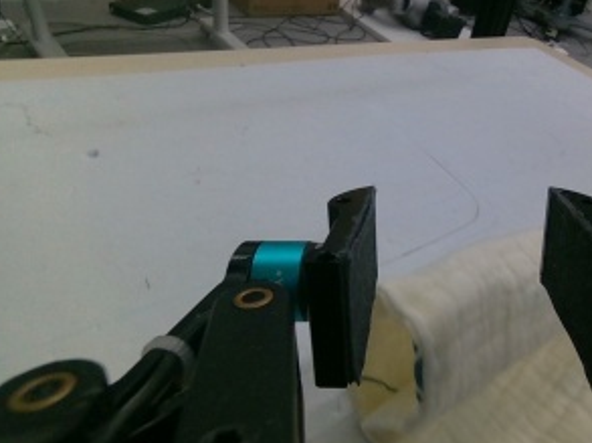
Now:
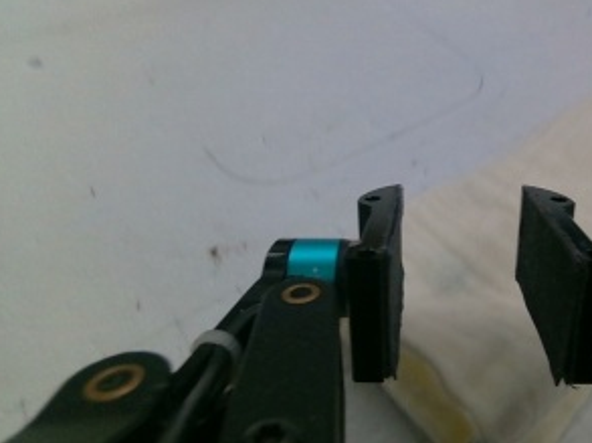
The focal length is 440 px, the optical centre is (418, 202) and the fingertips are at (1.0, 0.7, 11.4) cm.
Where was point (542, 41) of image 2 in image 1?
[525, 176]
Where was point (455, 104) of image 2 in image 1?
[456, 228]
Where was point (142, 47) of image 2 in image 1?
[187, 147]
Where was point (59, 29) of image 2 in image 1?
[114, 123]
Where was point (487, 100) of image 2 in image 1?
[482, 226]
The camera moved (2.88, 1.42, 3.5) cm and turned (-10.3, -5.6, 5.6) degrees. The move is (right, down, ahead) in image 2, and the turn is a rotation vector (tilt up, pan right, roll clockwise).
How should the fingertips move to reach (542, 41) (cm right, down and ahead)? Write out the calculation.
Same point in image 1: (525, 176)
Lens distortion: small
Without the rotation = (525, 176) rotated by (10.3, 5.6, -5.6) degrees = (569, 80)
Disparity in y = 80 - 41 = 39 px
Pixels from centre = 80 - 202 = -122 px
Depth = (focal length * move down - pixels from centre * move ahead) / disparity = (440 * 1.42 - (-122) * 3.5) / 39 = (624.8 - (-427)) / 39 = 1051.8 / 39 = 27.0 cm
Right of the camera = (x - centre x) * depth / focal length = (542 - 418) * 27.0 / 440 = 7.6 cm
Down from the camera = (y - centre y) * depth / focal length = (41 - 202) * 27.0 / 440 = -9.9 cm
Offset = (right, down, depth) - fingertips = (7.6, -9.9, 27.0) - (1.0, 0.7, 11.4) = (6.6, -10.6, 15.6) cm
Between the fingers? no
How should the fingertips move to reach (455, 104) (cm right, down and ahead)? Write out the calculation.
Same point in image 1: (456, 228)
Lens distortion: small
Without the rotation = (456, 228) rotated by (10.3, 5.6, -5.6) degrees = (499, 142)
Disparity in x = 499 - 455 = 44 px
Pixels from centre = 499 - 418 = 81 px
Depth = (focal length * move right - pixels from centre * move ahead) / disparity = (440 * 2.88 - 81 * 3.5) / 44 = (1267.2 - 283.5) / 44 = 983.7 / 44 = 22.4 cm
Right of the camera = (x - centre x) * depth / focal length = (455 - 418) * 22.4 / 440 = 1.9 cm
Down from the camera = (y - centre y) * depth / focal length = (104 - 202) * 22.4 / 440 = -5.0 cm
Offset = (right, down, depth) - fingertips = (1.9, -5.0, 22.4) - (1.0, 0.7, 11.4) = (0.9, -5.7, 11.0) cm
Between the fingers? no
